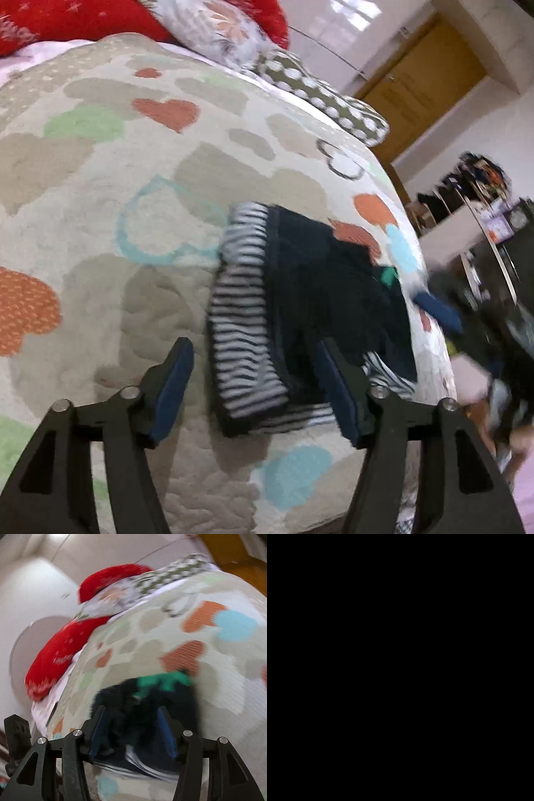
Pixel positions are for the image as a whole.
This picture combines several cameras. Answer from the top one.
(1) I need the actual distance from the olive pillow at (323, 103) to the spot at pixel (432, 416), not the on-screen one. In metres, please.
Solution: 0.701 meters
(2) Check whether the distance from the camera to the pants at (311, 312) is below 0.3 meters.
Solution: yes
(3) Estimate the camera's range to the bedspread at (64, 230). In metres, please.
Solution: 0.130 meters
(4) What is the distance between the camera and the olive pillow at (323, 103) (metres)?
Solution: 0.559 meters
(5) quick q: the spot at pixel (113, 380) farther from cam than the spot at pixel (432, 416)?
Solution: yes
